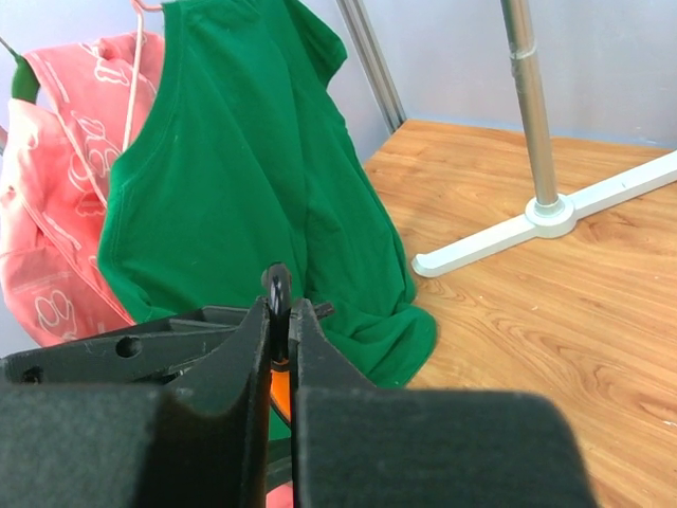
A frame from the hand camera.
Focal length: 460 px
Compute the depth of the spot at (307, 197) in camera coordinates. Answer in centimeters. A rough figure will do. 57
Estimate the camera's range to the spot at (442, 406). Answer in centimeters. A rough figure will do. 3
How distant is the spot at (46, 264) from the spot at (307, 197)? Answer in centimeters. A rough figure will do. 31
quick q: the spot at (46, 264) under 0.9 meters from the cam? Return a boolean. True
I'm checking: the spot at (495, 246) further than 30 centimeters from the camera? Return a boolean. True
